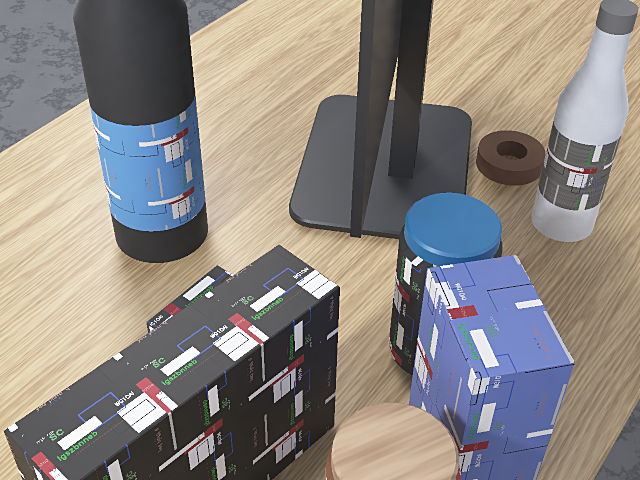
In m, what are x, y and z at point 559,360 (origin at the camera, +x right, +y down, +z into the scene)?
(0.147, 0.074, 0.551)

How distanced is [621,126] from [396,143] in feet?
0.698

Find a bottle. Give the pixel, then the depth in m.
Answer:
[586,131], 0.772 m

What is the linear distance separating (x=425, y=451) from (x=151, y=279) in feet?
1.194

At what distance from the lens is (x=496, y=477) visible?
62.6 centimetres

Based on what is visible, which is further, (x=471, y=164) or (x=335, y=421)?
(x=471, y=164)

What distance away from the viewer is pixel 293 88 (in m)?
1.042

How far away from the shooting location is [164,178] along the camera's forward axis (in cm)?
76.6

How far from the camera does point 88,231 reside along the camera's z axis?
2.821 feet

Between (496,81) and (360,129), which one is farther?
(496,81)

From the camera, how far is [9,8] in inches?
104.04

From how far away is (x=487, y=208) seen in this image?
672 millimetres

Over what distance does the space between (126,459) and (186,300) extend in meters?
0.258

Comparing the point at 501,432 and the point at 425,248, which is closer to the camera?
the point at 501,432

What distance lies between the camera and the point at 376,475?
1.715 feet

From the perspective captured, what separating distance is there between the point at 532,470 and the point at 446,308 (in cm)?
14.4

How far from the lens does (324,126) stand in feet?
3.188

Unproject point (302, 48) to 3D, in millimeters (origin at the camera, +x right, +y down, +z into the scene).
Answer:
(-21, -235, 1106)
